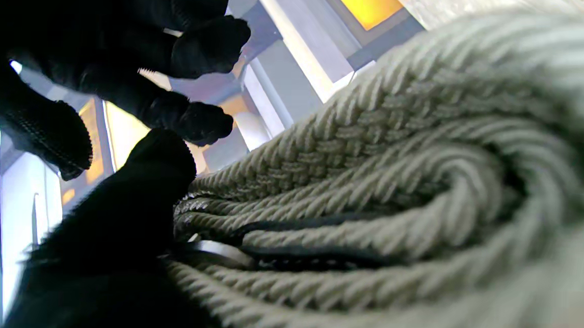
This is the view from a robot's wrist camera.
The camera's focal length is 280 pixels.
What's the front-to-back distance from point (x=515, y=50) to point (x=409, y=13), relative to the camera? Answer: ~40.3 cm
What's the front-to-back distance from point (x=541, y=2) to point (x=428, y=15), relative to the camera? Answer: ~18.4 cm
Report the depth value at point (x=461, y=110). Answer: ~5.1 cm
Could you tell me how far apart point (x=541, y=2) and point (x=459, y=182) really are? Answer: ~24.7 cm
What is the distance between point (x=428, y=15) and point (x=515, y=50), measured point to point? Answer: ~41.8 cm
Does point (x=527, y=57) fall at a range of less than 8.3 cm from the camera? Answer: yes
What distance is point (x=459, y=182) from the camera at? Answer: ~4.9 cm
